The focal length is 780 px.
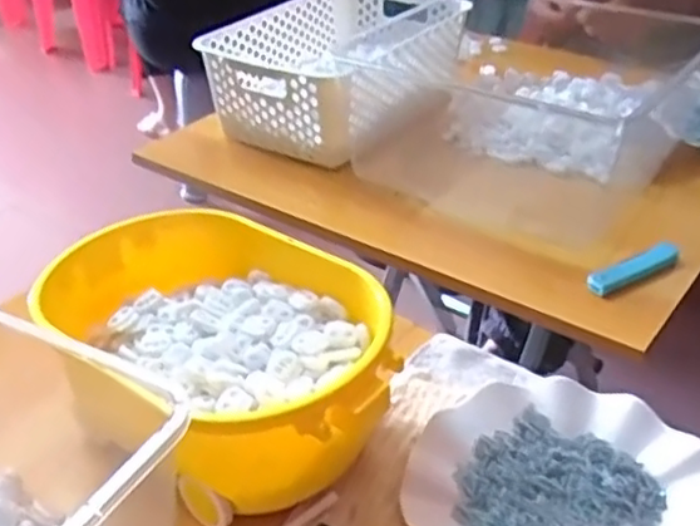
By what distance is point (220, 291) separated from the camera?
554mm

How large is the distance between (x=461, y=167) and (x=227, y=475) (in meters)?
0.464

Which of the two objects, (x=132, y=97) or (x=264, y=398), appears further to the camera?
(x=132, y=97)

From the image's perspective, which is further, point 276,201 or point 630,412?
point 276,201

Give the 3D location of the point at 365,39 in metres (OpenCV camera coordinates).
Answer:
(0.021, -0.299, 1.051)

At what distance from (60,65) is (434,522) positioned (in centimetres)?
262.6

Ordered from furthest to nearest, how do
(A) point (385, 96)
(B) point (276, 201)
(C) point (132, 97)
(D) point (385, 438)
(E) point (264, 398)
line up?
(C) point (132, 97) → (A) point (385, 96) → (B) point (276, 201) → (D) point (385, 438) → (E) point (264, 398)

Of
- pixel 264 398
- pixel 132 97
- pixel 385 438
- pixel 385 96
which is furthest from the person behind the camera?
pixel 132 97

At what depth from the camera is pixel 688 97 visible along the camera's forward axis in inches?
36.94

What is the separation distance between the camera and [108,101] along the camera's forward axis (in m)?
2.362

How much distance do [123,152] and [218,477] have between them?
177.7 centimetres

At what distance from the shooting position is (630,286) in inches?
26.17

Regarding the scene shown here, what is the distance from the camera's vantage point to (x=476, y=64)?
3.654 feet

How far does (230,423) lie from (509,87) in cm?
61.2

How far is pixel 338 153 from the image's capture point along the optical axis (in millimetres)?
830

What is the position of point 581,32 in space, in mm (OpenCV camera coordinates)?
(350, -350, 1196)

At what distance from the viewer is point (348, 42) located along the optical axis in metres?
1.052

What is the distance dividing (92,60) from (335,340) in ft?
7.889

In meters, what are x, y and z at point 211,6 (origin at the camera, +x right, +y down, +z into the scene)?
(-0.280, -0.517, 1.579)

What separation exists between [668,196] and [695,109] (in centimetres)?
18.6

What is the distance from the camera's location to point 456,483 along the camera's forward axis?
0.472m

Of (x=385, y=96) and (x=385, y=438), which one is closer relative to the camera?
(x=385, y=438)

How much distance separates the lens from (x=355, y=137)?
2.674ft
